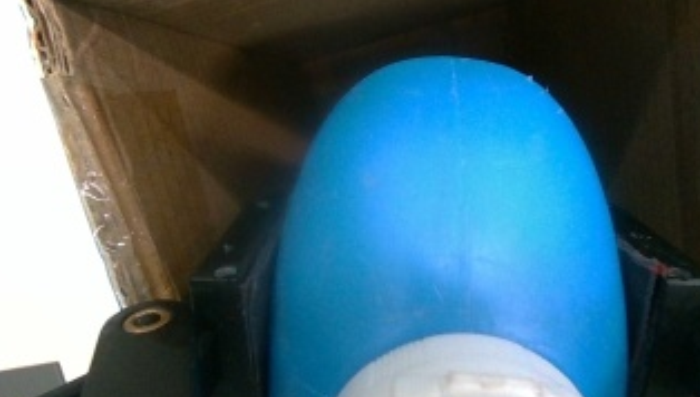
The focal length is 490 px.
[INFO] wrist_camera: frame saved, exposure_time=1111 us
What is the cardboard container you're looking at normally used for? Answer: It's normally used for storing or shipping things.
I need to know which of the point at (596, 337) and the point at (43, 326) is farther from the camera. Answer: the point at (43, 326)
distance camera the point at (83, 204)
Answer in centimetres. Answer: 7.2cm
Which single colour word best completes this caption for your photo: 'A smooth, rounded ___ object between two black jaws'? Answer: Blue
What distance separates the blue bottle near (449, 250) from the camera? Answer in centimetres. Answer: 6.8cm
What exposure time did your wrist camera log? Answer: 1111 us
If you measured from the camera, how much farther would the point at (587, 56) be than the cardboard box near (130, 150)? Answer in centimetres. Answer: 4.7cm
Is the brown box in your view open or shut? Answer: The box is open, as I can see its inside.
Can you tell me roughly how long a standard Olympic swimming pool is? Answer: An Olympic swimming pool is 50 metres long.
